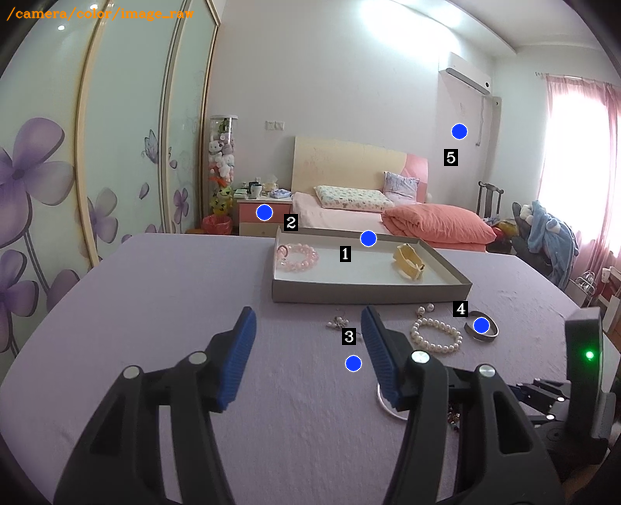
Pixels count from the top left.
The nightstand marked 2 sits 193.4 cm from the camera.
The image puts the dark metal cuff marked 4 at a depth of 27.9 cm.
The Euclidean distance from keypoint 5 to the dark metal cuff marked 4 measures 291.7 cm.
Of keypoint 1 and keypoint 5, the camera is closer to keypoint 1.
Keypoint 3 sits 22.1 cm from the camera.
